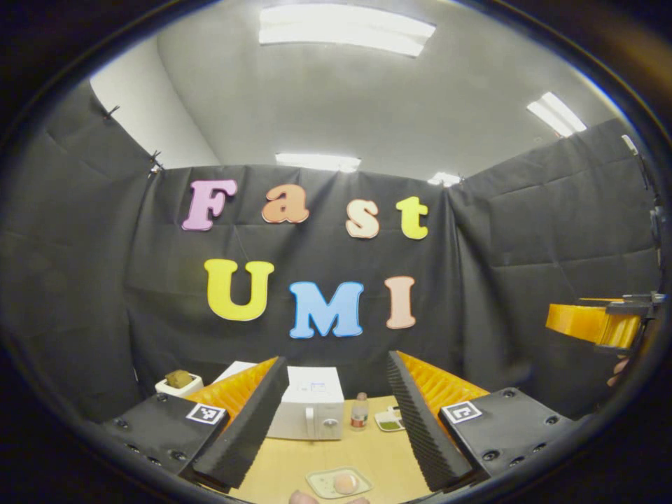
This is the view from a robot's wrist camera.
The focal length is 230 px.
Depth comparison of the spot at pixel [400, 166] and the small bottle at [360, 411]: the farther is the spot at pixel [400, 166].
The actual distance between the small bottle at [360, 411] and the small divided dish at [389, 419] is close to 19 cm.
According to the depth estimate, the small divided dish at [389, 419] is 65 cm from the camera.
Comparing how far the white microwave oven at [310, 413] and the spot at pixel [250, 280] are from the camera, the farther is the spot at pixel [250, 280].
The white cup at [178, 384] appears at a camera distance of 56 cm.
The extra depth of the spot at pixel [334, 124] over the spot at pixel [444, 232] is 113 cm.
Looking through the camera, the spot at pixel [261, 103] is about 202 cm away.
